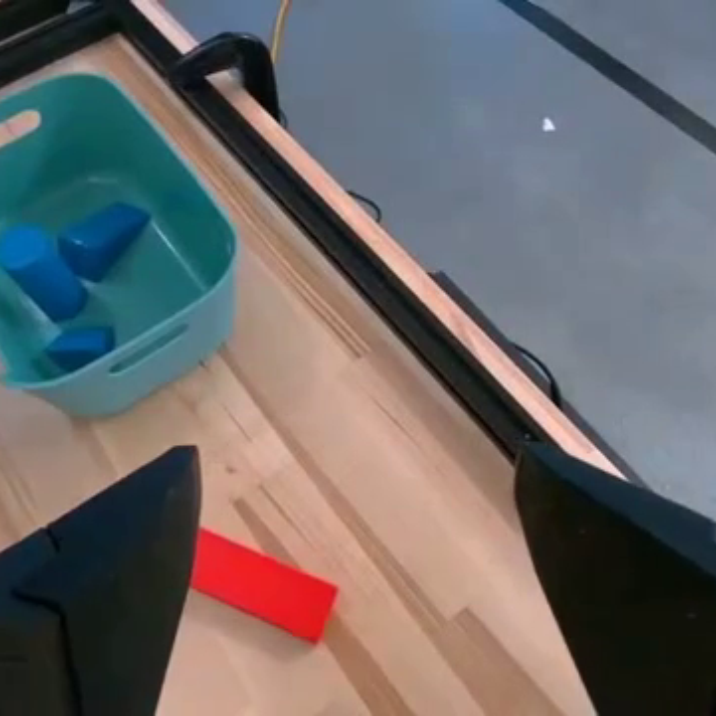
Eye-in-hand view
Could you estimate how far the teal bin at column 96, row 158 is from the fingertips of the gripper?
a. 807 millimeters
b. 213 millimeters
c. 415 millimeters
c
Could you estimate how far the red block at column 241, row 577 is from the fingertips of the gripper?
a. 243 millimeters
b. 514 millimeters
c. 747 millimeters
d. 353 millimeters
a
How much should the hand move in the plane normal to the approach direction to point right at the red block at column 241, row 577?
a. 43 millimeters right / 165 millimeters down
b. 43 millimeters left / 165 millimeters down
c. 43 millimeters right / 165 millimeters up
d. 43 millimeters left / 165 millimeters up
b
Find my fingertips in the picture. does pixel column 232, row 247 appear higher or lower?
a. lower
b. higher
b
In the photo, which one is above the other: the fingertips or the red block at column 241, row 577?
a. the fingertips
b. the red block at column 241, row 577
a
